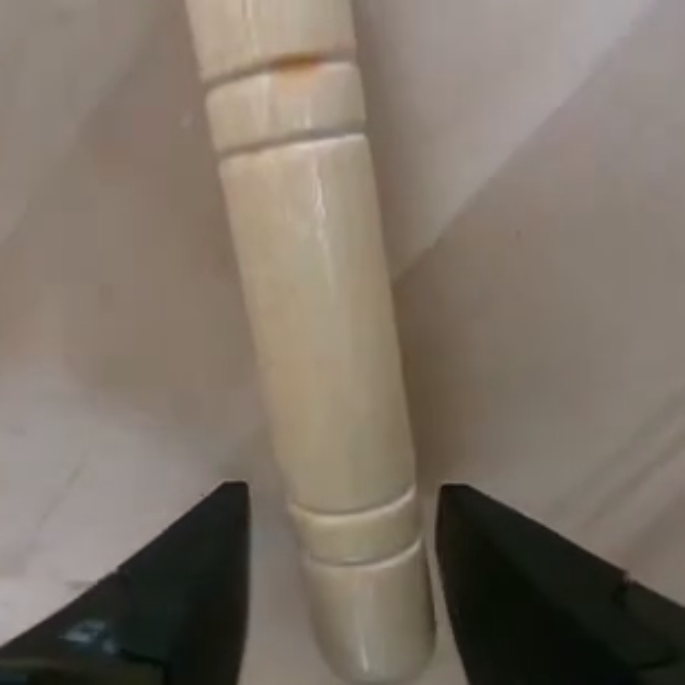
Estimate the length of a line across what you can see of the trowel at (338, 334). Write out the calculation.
Physical span ~ 1.6 cm
Edges: (256, 348), (396, 325)
Apparent span = sqrt((396 - 256)**2 + (348 - 325)**2) = 142 px
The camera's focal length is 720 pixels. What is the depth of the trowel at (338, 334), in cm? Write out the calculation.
Distance from the camera = focal length * physical span / apparent span = 720 * 1.6 / 142 = 8.1 cm
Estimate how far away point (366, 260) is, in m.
0.078
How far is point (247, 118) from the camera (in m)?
0.073
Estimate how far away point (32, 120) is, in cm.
9.0
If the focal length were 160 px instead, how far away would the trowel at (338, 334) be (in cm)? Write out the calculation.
Distance from the camera = focal length * physical span / apparent span = 160 * 1.6 / 142 = 1.8 cm
